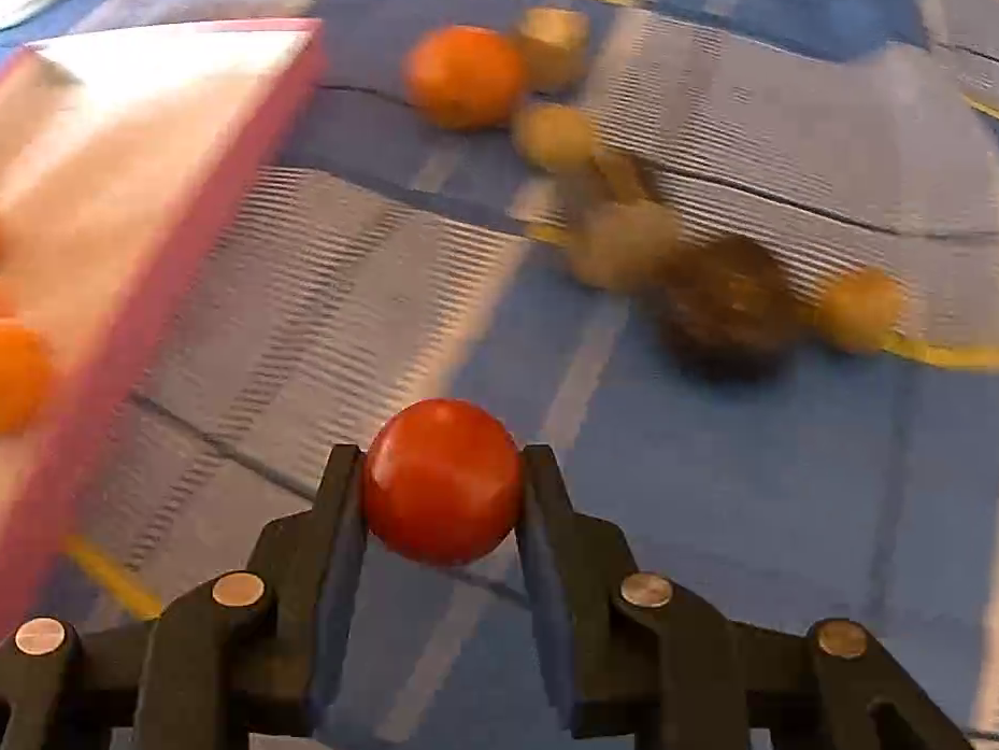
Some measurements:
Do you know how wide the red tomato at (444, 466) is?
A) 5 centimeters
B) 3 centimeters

B

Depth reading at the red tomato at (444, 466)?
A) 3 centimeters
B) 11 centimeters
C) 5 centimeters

B

